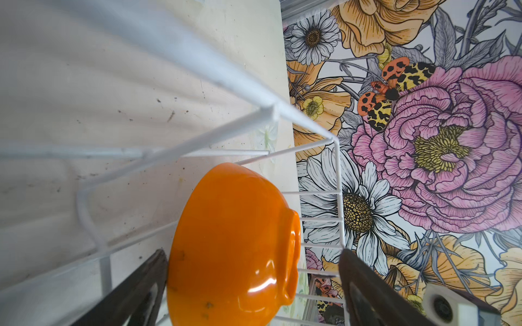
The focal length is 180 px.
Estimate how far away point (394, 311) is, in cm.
6.1
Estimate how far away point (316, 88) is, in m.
0.496
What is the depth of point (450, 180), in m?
0.400
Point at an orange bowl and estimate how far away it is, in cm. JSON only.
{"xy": [218, 254], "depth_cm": 8.3}
